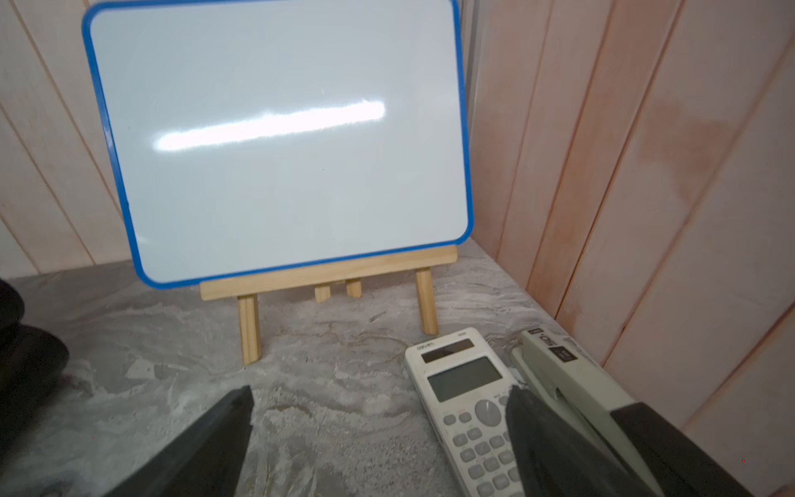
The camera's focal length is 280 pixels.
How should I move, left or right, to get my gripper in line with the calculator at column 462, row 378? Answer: Right.
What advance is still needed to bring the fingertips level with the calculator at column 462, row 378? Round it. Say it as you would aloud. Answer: Ten centimetres.
